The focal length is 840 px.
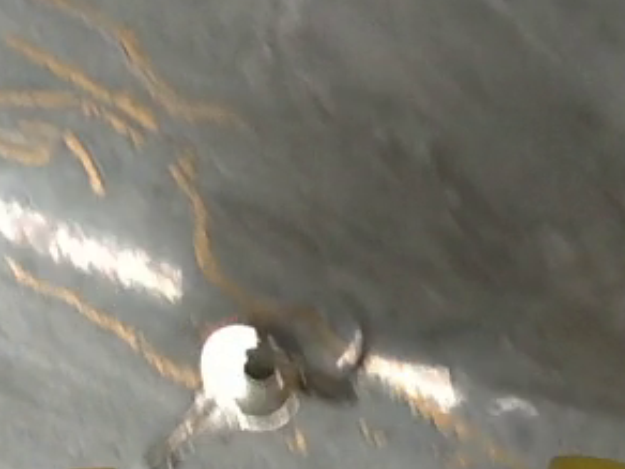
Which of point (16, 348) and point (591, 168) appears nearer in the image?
point (591, 168)

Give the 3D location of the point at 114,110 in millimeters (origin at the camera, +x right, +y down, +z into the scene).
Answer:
(-25, -16, 107)

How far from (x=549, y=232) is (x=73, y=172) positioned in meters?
0.062

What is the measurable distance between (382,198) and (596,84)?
2.9 cm

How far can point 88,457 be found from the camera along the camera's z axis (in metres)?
0.127

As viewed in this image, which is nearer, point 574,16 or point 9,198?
point 574,16

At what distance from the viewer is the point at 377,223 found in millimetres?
106

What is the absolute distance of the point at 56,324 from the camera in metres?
0.120

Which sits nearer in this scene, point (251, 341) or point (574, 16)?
point (574, 16)

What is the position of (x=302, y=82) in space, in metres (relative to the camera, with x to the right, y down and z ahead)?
(-0.001, -0.019, 0.101)

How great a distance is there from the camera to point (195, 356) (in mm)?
117

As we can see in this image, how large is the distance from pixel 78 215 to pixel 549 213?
62 mm

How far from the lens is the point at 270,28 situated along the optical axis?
0.100 m

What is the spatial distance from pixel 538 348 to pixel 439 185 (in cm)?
2.5

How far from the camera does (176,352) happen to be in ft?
0.386

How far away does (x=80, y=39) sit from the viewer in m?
0.105

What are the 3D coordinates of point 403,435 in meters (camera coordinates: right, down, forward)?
(0.012, 0.027, 0.115)

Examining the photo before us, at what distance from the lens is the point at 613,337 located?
10.5 cm

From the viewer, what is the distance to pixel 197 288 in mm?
114

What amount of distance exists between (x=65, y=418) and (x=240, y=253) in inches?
1.55
